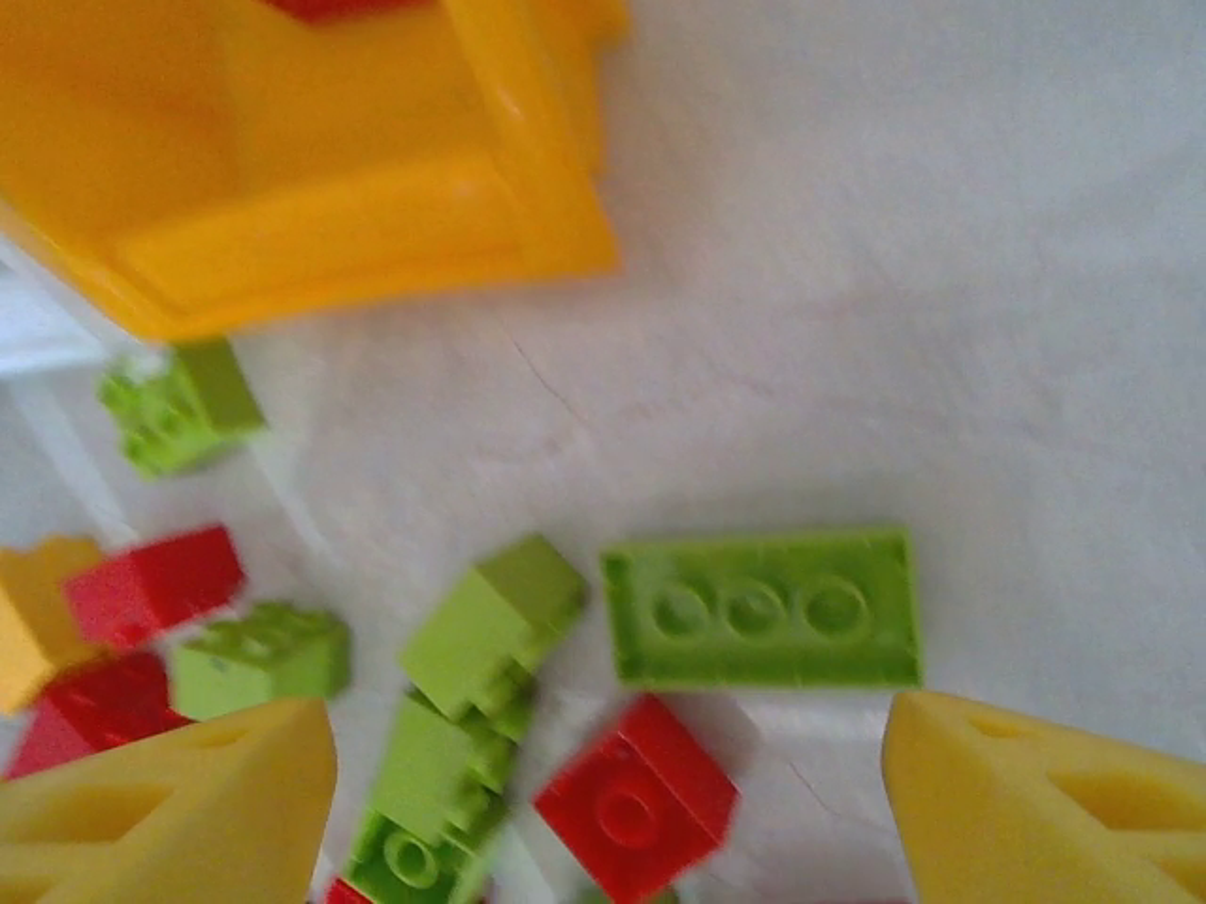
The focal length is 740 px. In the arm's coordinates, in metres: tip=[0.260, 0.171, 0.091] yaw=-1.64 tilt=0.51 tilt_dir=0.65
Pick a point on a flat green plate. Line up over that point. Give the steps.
Flat green plate: pixel (764, 607)
Spot straight below the gripper: (715, 594)
Error right in the picture ≈ 0.010 m
Error up in the picture ≈ -0.002 m
Picture right, in the arm's axes = (cos(yaw), sin(yaw)) = (cos(-1.64), sin(-1.64)) = (-0.069, -0.998)
Picture up, in the arm's axes = (-sin(yaw), cos(yaw)) = (0.998, -0.069)
Move = error right × picture right + error up × picture up = 0.010 × (-0.069, -0.998) + (-0.002) × (0.998, -0.069) = (-0.003, -0.010) m
Goal = tip + move = (0.260, 0.171) + (-0.003, -0.010) = (0.257, 0.161) m
Length of the move = √((-0.003)² + (-0.010)²) = 0.010 m
Lined up before the move (within 0.02 m)? 0.010 < 0.02, so yes
